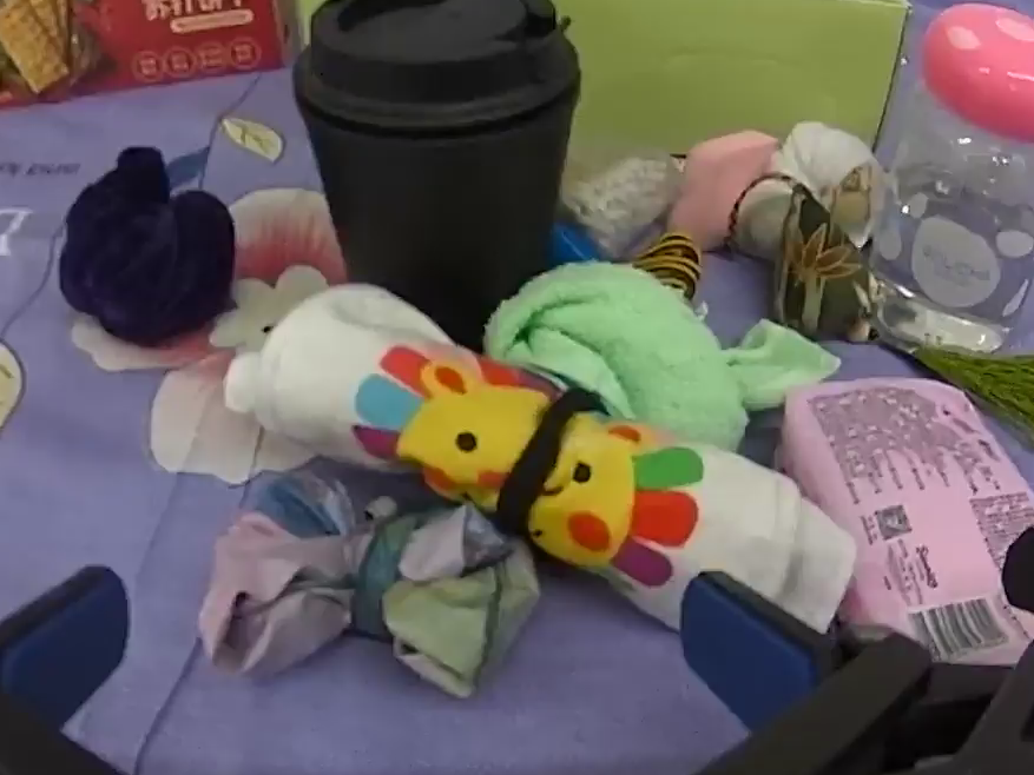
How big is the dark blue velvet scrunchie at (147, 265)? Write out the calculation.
True size ≈ 6.2 cm
Edge pixels: (98, 321), (200, 190)
Apparent size = √((200 − 98)² + (321 − 190)²) = 166 px
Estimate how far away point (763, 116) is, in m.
0.379
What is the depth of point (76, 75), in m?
0.488
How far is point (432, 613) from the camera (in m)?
0.192
